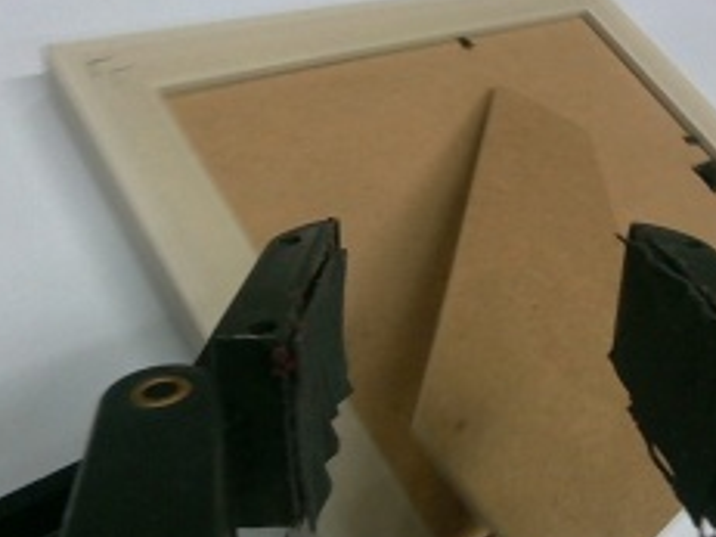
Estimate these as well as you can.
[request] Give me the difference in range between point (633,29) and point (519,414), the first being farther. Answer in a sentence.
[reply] Compared with point (519,414), point (633,29) is farther from the lens by 172 mm.
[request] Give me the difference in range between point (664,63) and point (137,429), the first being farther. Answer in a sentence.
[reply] Compared with point (137,429), point (664,63) is farther from the lens by 229 mm.
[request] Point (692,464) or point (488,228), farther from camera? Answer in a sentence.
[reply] As for point (692,464) and point (488,228), the farther away is point (488,228).
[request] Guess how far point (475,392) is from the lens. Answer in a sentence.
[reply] Point (475,392) has a depth from the camera of 131 mm.
